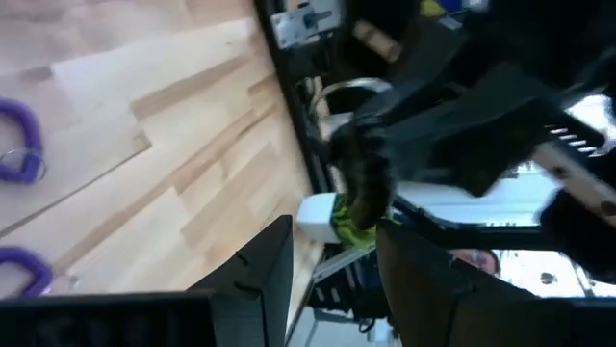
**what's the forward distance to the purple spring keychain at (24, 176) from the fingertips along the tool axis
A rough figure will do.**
Approx. 9 centimetres

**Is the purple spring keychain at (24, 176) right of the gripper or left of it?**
Left

